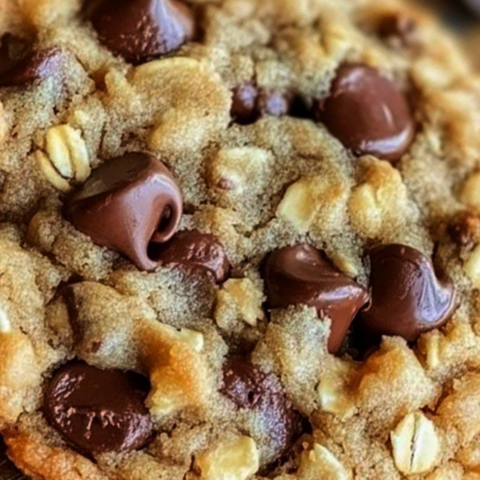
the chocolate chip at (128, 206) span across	0.010 m
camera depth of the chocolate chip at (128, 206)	0.119 m
